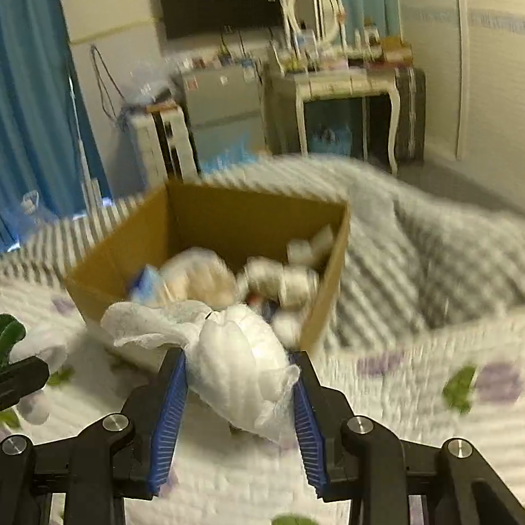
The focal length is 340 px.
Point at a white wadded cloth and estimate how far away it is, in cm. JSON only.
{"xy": [242, 372], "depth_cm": 10.7}
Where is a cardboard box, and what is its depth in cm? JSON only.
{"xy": [239, 224], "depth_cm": 39.5}
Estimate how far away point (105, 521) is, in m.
0.045
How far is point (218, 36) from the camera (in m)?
1.710
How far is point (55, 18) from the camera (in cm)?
138.7
